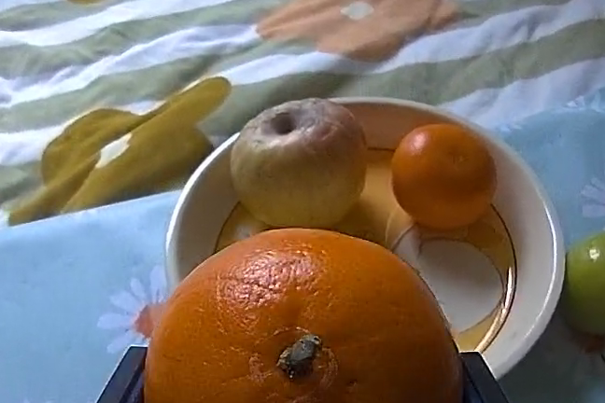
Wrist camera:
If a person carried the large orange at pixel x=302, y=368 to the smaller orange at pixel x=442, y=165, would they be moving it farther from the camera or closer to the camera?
farther
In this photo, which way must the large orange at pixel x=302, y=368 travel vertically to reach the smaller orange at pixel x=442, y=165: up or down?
up
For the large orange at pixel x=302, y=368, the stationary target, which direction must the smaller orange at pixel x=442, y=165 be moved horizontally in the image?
left
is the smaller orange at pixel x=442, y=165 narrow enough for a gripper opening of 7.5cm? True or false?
true
